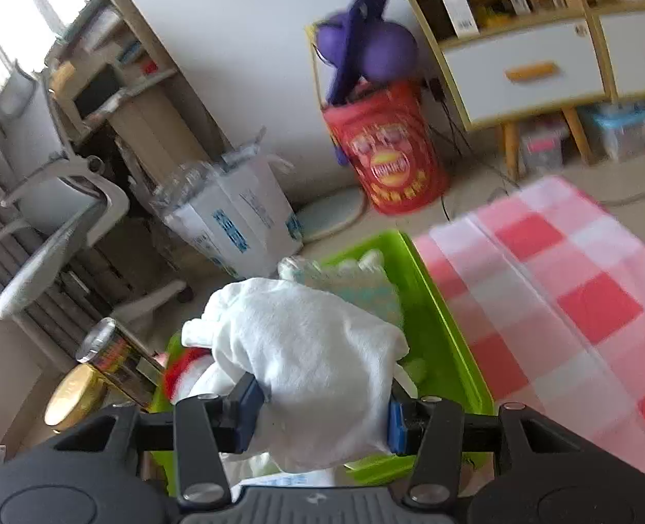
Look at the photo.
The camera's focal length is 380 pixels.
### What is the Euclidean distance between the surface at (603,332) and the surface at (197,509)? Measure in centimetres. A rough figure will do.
28 centimetres

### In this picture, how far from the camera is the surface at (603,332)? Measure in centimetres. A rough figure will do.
22 centimetres

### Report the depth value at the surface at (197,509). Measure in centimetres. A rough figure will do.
5 centimetres

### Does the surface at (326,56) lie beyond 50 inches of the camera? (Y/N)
N

